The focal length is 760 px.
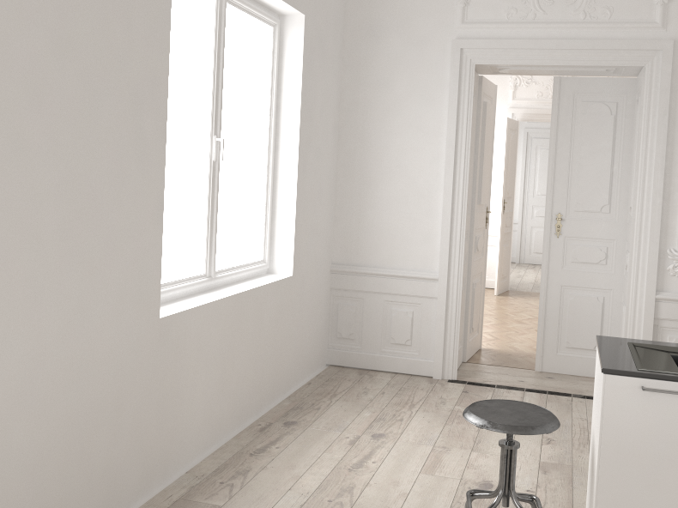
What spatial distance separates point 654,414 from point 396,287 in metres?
3.32

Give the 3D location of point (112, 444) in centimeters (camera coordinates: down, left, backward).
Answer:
(80, 95, -330)

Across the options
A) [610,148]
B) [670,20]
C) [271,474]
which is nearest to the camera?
[271,474]

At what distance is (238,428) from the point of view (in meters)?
4.56

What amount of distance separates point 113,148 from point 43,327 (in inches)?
30.3

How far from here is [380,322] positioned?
6.00 meters

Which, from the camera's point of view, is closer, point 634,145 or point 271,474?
point 271,474

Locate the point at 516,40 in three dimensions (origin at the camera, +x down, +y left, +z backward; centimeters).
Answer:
(-157, -130, -547)

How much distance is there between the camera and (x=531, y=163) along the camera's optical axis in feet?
46.9

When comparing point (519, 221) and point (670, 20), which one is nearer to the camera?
point (670, 20)

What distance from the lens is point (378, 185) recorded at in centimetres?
592

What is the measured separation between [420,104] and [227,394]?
2.70 meters

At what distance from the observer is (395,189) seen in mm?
5880

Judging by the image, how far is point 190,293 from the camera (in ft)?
13.9

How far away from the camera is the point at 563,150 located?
6019 millimetres

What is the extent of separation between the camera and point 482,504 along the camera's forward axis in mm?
3652

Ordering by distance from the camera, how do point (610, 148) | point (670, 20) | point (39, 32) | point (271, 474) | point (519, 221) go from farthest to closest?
point (519, 221) → point (610, 148) → point (670, 20) → point (271, 474) → point (39, 32)

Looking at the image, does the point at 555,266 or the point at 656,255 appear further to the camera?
the point at 555,266

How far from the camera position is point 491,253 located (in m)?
10.9

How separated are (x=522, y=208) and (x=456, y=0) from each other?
9251 millimetres

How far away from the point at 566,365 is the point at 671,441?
3560 mm

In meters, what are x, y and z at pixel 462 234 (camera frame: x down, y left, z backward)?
(-0.15, -0.94, -5.75)

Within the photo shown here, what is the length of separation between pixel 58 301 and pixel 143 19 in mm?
1246
